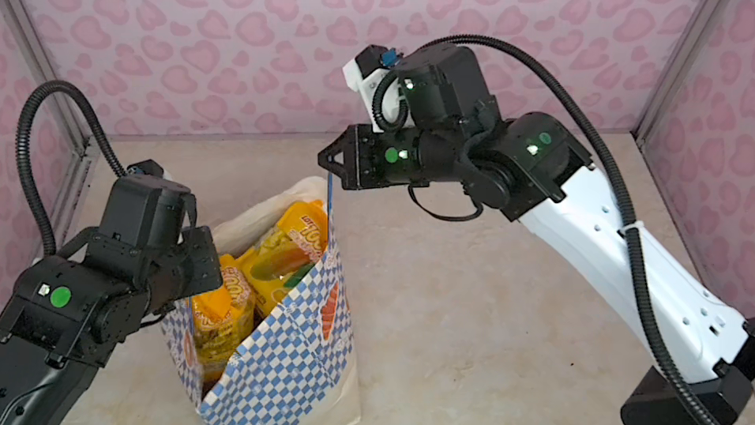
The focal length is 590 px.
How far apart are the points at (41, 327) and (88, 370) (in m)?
0.047
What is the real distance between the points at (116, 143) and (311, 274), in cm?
70.5
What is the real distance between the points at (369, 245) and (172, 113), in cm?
49.6
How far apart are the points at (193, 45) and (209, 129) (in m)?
0.207
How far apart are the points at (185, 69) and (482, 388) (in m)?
0.771
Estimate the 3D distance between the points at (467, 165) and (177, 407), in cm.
61.8
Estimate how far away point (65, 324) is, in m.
0.423
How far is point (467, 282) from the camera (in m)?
1.010
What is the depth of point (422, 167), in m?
0.557
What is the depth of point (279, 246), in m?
0.810
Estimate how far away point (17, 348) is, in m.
0.419
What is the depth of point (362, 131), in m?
0.583
